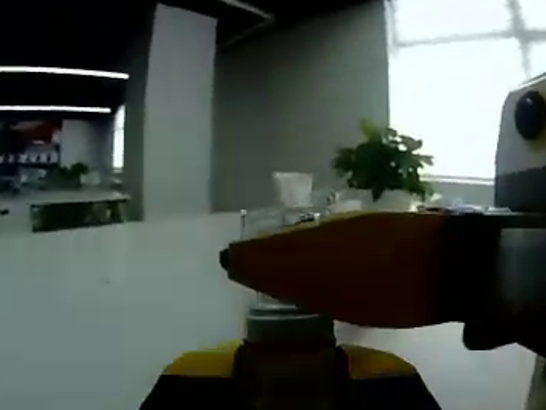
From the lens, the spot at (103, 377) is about 245 millimeters away.
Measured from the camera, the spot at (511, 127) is 122 millimeters away.
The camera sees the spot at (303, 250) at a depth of 68 millimeters.
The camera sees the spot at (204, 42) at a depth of 2904 millimeters.
